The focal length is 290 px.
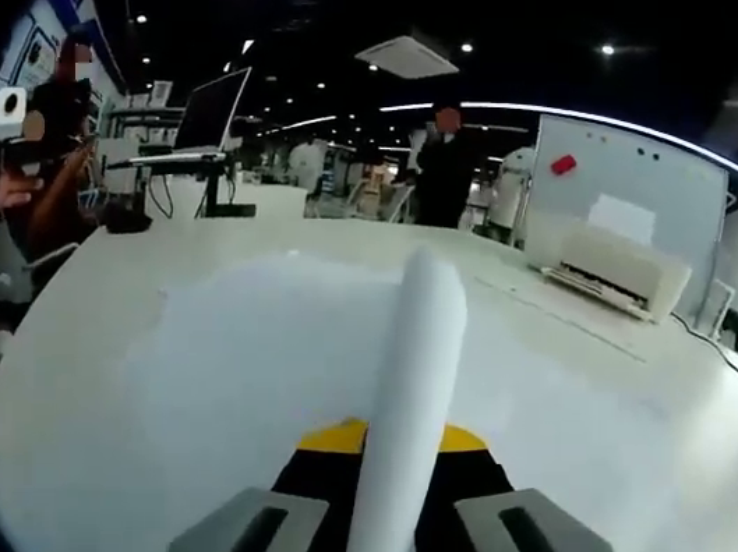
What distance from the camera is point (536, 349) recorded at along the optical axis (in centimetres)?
23.2

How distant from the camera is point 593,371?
0.199 metres

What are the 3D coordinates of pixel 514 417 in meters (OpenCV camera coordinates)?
(0.084, 0.083, 0.142)

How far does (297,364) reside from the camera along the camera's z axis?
0.166 m

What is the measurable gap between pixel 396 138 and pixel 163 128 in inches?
153.12

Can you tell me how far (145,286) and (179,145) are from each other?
752 mm

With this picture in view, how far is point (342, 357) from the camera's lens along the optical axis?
18.3 cm

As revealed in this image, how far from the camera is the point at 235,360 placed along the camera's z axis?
6.15 inches

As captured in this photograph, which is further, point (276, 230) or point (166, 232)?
point (276, 230)

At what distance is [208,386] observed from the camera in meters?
0.130

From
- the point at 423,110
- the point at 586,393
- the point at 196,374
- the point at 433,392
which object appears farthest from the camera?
the point at 423,110

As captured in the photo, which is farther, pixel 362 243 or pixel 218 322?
pixel 362 243

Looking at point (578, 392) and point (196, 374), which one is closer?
point (196, 374)

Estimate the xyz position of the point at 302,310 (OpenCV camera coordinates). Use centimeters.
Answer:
(-5.6, 2.8, 23.8)

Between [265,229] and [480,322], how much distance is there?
0.416m

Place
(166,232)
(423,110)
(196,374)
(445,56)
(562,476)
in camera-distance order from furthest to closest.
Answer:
(423,110), (445,56), (166,232), (196,374), (562,476)

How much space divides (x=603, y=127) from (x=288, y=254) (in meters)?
1.248

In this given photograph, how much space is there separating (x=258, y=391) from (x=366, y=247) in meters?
0.390

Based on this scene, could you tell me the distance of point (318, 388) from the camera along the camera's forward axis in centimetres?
15.0

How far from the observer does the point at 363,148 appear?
4897 millimetres

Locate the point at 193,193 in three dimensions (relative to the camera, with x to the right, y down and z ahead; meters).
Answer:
(-1.146, -0.544, 1.604)

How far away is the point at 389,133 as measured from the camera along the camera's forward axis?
183.53 inches

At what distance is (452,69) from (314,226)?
132.44 inches
